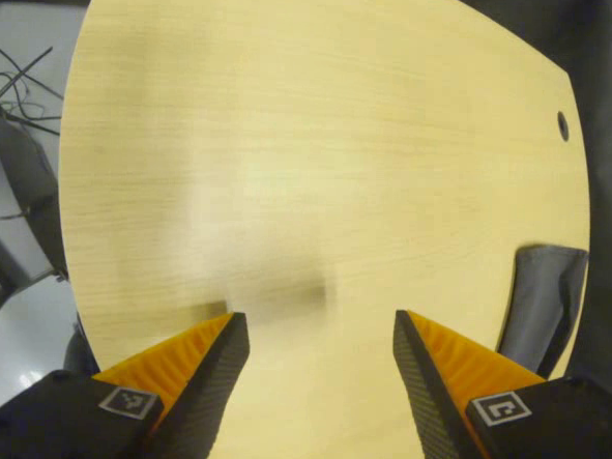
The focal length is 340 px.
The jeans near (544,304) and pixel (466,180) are 25 centimetres apart.
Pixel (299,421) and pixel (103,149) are 24 centimetres apart.
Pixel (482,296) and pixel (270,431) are 23 centimetres apart.
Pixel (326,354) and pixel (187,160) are 16 centimetres apart.
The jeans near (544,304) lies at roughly 34 centimetres from the camera.
